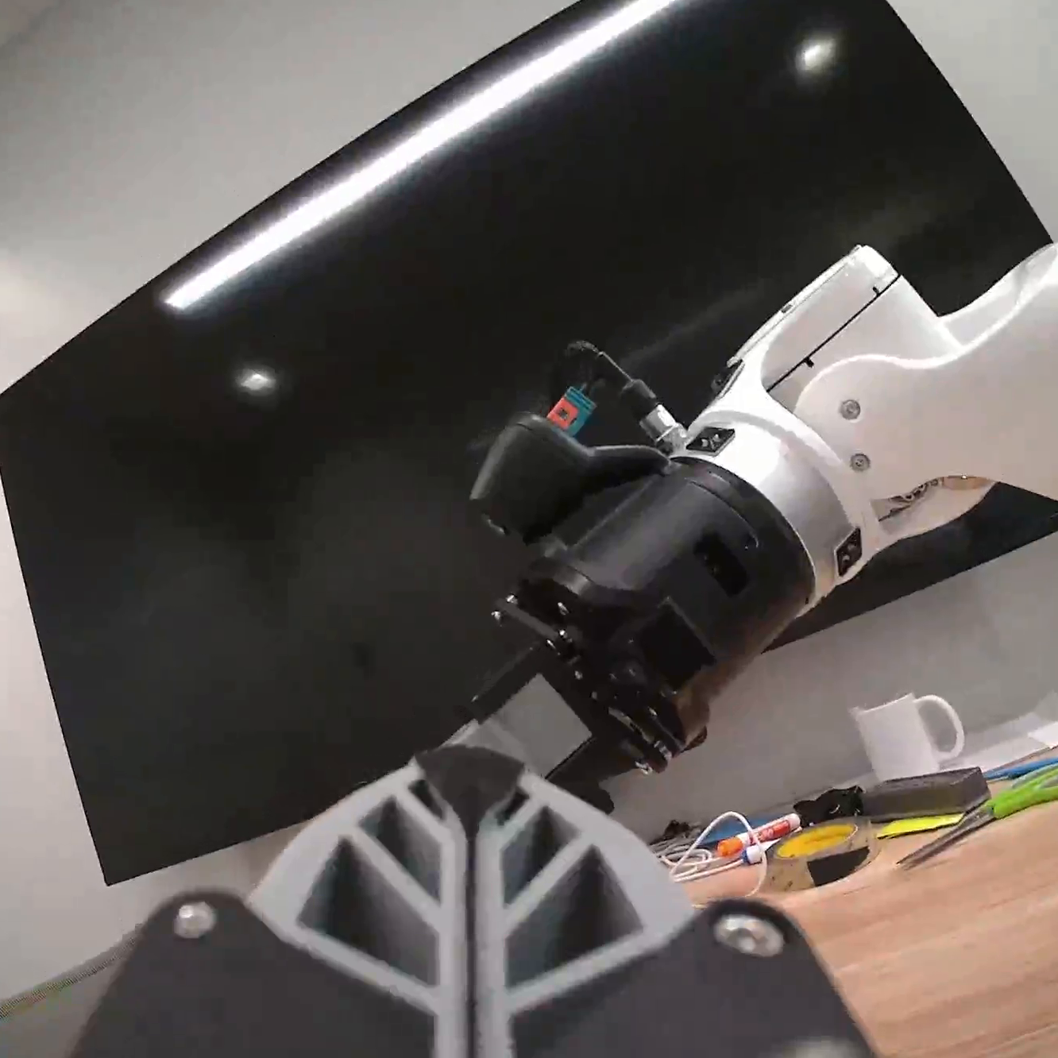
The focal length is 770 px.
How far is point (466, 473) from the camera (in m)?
1.059
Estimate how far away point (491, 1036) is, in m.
0.068
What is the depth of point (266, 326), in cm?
119.6
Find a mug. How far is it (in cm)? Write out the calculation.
Position in the image: (897, 743)
Edge pixels: (864, 748), (961, 722)
Size in pixels = √((961 − 864)² + (748 − 722)²) = 100 px
True size ≈ 11.9 cm
Distance from the camera = focal length × true size ÷ size in pixels = 770 × 11.9 ÷ 100 = 91.6 cm
